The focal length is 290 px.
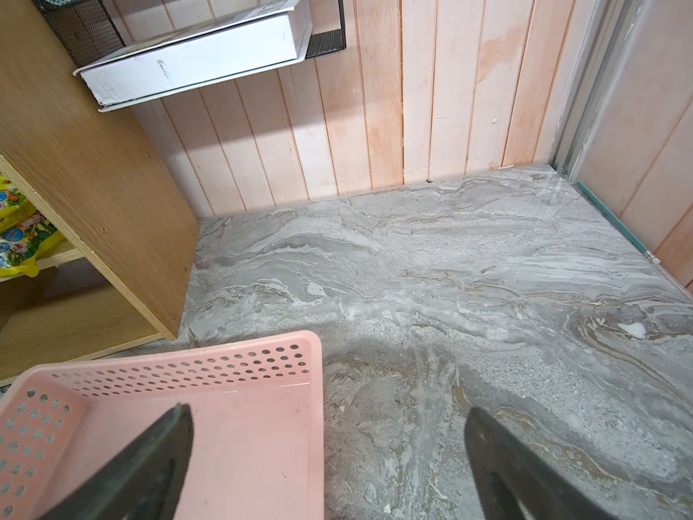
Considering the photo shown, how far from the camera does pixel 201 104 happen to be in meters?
0.470

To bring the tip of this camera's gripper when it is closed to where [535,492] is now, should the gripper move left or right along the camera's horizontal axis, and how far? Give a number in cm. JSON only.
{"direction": "right", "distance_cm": 4.9}

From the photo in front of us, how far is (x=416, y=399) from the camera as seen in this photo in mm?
309

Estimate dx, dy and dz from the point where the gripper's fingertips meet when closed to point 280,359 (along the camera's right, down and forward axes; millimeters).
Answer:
(-65, 47, 204)

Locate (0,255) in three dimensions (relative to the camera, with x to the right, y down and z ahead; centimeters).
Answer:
(-31.5, -0.3, 24.3)

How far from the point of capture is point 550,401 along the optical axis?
0.292 meters

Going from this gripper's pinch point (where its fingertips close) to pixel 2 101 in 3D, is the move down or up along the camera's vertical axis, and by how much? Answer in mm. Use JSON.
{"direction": "up", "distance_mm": 173}

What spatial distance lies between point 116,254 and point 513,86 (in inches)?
24.12

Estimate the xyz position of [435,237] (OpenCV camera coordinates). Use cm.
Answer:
(13.8, -3.3, 46.8)

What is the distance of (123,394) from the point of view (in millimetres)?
329

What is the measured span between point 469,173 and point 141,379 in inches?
23.67

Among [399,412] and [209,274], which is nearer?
[399,412]

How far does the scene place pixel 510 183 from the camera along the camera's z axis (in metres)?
0.533

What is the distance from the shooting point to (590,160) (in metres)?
0.493

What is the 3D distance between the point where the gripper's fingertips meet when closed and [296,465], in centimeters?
23.2

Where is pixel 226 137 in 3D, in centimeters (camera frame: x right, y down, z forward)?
(-21.8, -20.5, 50.7)

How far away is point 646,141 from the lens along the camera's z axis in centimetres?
40.8

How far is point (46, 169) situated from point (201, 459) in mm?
302

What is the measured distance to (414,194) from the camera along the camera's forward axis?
1.827ft

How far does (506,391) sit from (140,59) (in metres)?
0.503

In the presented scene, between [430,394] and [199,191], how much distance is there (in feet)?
1.744

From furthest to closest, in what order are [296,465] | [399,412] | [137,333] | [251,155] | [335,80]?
[251,155], [335,80], [137,333], [399,412], [296,465]

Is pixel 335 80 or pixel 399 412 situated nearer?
pixel 399 412

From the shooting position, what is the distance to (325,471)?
0.276 metres

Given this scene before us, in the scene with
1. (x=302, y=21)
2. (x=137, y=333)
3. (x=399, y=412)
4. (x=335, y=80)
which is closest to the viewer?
(x=399, y=412)

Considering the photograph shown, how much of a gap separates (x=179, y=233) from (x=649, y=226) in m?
0.692

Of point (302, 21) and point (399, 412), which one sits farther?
point (302, 21)
